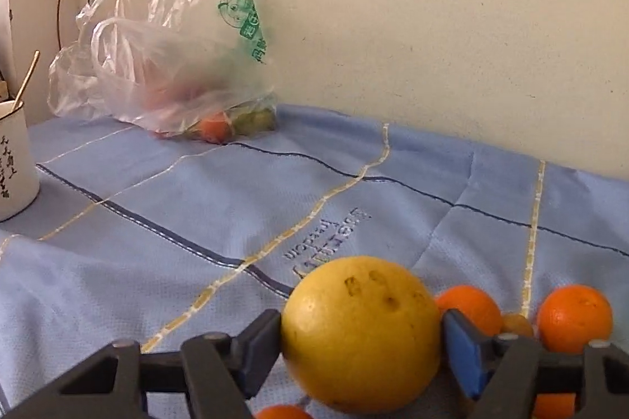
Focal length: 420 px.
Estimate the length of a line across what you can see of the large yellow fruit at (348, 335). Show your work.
True size ≈ 5.0 cm
Endpoints: (282, 335), (440, 335)
Size in pixels = 440 - 282 = 158 px
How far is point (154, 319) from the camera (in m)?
0.197
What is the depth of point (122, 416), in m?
0.055
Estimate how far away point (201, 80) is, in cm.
41.4
